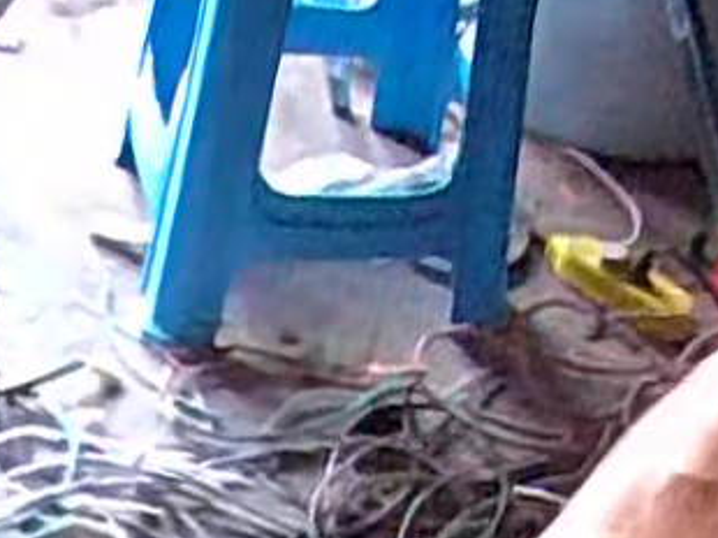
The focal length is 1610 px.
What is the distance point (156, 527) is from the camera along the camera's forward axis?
4.504ft

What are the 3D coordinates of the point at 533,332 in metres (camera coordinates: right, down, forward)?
(0.177, 0.065, 1.641)

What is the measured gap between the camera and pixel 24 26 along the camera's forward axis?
2109 millimetres

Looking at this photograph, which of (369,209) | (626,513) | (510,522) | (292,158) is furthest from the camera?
(292,158)

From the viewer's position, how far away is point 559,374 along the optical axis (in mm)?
1596

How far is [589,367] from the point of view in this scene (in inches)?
63.45

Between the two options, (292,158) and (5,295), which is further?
(292,158)

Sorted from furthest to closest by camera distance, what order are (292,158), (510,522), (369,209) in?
(292,158), (369,209), (510,522)

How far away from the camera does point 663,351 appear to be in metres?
1.634

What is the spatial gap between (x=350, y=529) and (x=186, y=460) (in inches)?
6.26

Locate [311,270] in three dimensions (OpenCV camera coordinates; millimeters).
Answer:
(-48, 1, 1623)

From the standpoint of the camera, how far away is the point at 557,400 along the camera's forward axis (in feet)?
5.151

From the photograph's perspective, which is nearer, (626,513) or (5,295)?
(626,513)

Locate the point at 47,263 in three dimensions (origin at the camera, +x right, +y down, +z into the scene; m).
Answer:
(-0.317, -0.006, 1.628)

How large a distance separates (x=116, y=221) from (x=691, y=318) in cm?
60.0

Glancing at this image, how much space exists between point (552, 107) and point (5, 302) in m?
0.639

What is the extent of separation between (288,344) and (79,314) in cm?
20.8

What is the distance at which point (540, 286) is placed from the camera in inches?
67.09

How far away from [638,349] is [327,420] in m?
0.345

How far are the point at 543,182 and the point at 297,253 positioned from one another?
42.1 centimetres

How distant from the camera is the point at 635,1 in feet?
5.805

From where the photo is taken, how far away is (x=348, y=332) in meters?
1.667
